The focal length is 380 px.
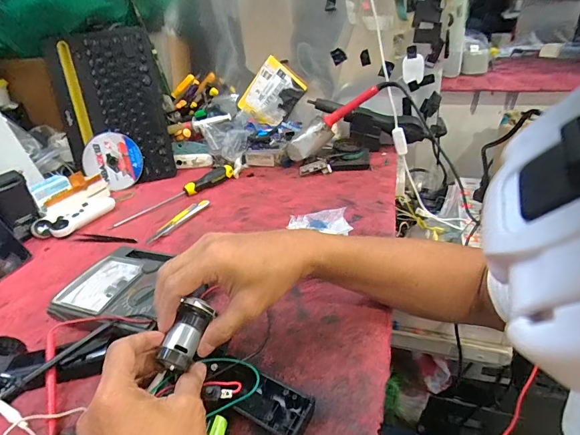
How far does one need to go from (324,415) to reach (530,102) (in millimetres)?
823

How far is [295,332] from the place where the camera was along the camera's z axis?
1.278ft

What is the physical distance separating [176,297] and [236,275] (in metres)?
0.050

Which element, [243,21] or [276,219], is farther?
[243,21]

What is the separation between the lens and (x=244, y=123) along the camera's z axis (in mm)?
832

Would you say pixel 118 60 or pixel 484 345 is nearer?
pixel 484 345

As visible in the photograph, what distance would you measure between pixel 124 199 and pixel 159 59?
37.8cm

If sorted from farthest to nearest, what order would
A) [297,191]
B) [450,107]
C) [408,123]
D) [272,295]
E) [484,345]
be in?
[450,107], [408,123], [297,191], [484,345], [272,295]

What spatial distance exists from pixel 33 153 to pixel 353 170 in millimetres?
636

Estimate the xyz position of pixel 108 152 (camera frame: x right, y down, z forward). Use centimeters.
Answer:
(-36.2, -13.0, 75.0)

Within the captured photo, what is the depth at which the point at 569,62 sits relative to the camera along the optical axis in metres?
0.920

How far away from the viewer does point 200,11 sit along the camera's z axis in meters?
0.952

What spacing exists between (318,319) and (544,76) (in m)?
0.782

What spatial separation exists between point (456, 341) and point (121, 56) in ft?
2.540

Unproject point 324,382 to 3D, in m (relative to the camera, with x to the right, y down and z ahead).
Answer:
(0.031, 0.149, 0.339)

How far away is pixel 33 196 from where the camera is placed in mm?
630

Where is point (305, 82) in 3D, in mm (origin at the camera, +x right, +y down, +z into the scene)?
(34, -293, 815)

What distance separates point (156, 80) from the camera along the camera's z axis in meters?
0.763

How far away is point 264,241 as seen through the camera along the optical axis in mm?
318

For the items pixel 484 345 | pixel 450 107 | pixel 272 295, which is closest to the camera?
pixel 272 295

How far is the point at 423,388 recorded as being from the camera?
0.807 metres

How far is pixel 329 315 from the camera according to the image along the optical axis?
0.409 metres

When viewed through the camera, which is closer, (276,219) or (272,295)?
(272,295)
